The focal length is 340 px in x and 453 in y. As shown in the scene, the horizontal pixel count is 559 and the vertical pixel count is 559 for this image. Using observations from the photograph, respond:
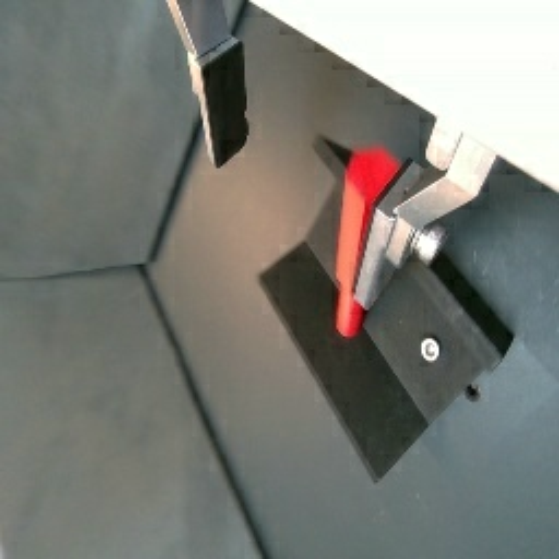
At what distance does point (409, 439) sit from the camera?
0.192 meters

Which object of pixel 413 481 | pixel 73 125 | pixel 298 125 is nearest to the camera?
pixel 413 481

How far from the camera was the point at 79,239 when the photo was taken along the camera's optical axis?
1.252ft

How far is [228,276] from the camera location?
1.013 feet

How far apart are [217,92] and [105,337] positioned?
298mm

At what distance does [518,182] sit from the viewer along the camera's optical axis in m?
0.169

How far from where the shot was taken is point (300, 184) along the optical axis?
0.254 meters

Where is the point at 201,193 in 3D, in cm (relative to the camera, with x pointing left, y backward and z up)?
(6.9, -32.8, 6.2)

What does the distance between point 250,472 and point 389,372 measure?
157 millimetres

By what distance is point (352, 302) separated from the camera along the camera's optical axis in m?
0.188

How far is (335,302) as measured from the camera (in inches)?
8.89

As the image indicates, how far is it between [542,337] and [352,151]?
0.124 metres

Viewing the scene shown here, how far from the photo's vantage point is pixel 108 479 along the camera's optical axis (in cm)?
31.7

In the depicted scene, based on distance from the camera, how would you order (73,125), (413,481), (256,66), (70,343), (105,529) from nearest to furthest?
(413,481)
(256,66)
(105,529)
(73,125)
(70,343)

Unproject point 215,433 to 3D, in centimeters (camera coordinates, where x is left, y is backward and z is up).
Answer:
(5.6, -32.9, -11.2)

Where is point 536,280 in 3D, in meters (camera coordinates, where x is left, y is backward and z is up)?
(-0.129, -0.166, -0.001)

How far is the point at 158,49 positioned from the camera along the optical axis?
296mm

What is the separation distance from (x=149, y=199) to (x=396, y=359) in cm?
27.1

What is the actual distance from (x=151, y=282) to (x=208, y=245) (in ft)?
0.353

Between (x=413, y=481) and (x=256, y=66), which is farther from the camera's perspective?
(x=256, y=66)

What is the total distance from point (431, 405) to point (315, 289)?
3.42 inches

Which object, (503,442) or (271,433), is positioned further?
(271,433)
